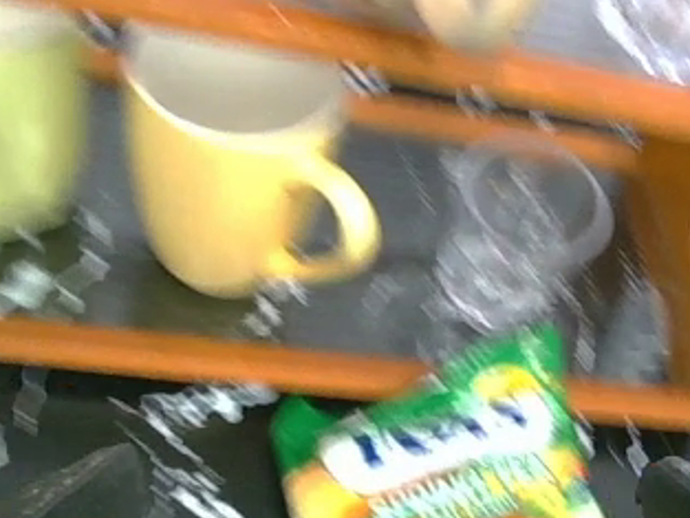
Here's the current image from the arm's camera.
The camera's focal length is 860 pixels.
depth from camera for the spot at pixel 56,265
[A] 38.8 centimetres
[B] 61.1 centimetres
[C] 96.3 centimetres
[A] 38.8 centimetres
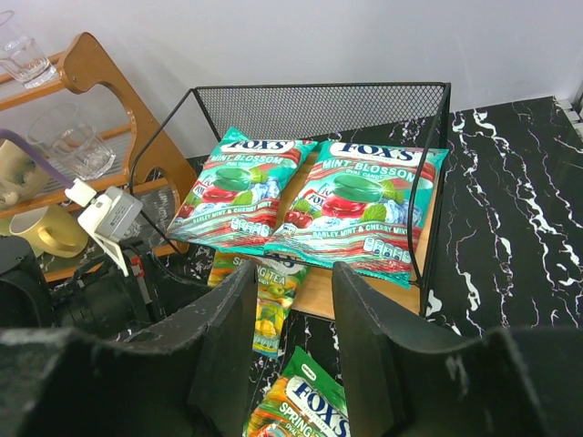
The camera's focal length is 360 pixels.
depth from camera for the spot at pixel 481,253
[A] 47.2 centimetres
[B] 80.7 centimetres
[A] 47.2 centimetres
